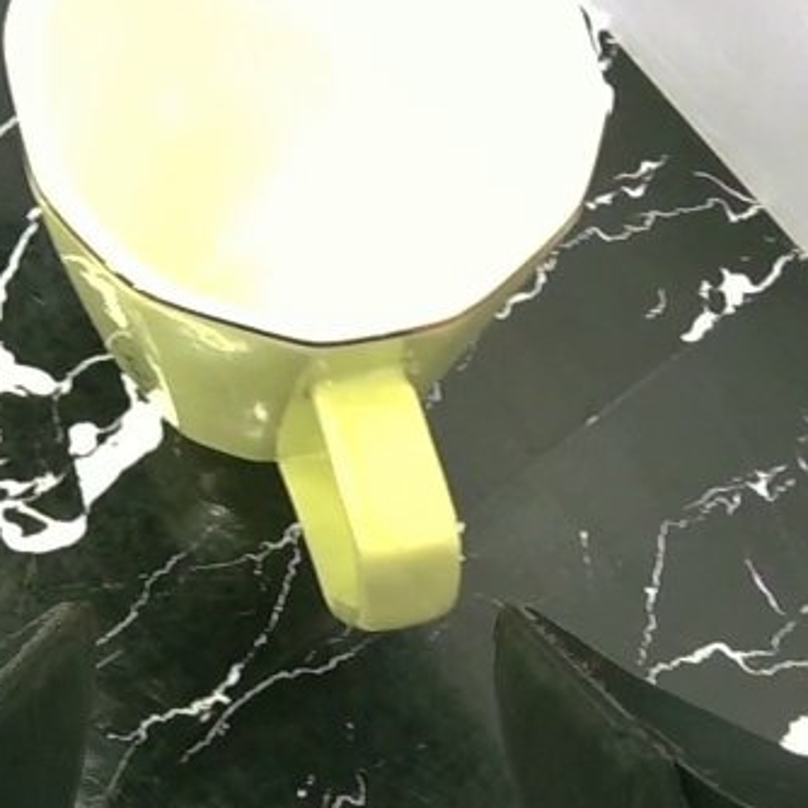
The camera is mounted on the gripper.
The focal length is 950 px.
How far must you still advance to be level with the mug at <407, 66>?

About 2.2 inches along the axis.

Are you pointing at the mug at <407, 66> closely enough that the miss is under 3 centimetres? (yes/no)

No.

